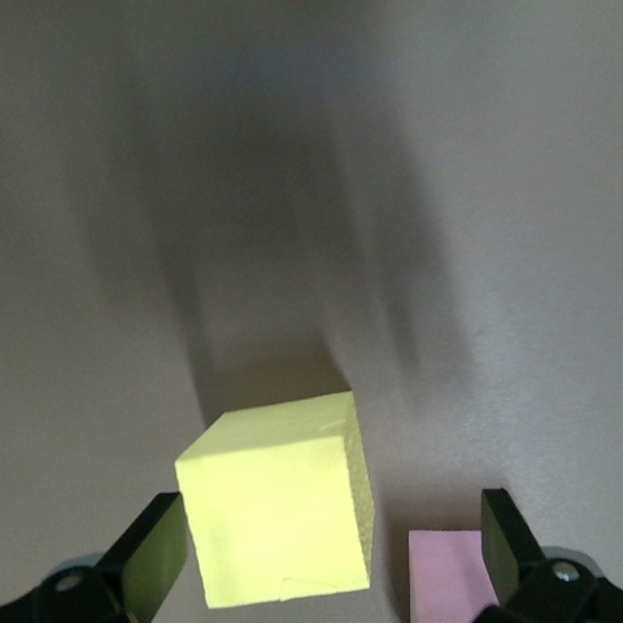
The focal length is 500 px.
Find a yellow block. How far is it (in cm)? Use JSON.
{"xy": [274, 480], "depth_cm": 17.7}
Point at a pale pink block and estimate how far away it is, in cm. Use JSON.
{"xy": [452, 589], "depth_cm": 19.8}
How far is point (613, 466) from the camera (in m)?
0.234
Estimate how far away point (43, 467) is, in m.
0.246
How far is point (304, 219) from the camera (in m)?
0.227
